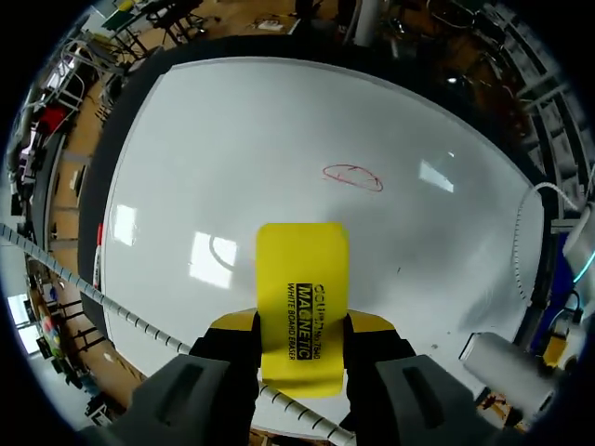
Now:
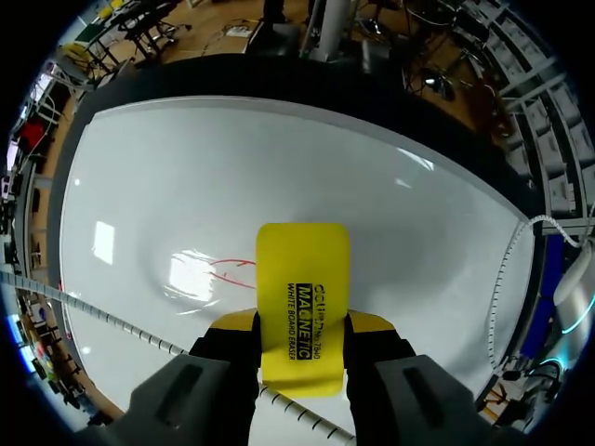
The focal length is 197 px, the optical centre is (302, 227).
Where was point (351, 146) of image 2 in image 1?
[414, 108]
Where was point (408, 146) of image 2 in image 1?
[446, 115]
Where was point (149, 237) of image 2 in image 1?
[261, 148]
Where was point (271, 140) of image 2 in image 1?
[366, 96]
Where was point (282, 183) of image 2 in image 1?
[376, 122]
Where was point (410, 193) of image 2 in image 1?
[451, 143]
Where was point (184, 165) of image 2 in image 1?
[300, 101]
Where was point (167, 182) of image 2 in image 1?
[284, 110]
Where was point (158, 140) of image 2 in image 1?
[269, 83]
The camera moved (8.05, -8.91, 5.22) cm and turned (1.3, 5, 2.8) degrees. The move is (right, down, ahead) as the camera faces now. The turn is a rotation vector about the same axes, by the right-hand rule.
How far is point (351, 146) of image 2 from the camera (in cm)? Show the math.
Match in image 1: (414, 108)
Lens distortion: too large to triangulate
Depth ≈ 15.8 cm
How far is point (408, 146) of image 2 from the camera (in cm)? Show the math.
Match in image 1: (446, 115)
Lens distortion: too large to triangulate
Depth ≈ 16.1 cm
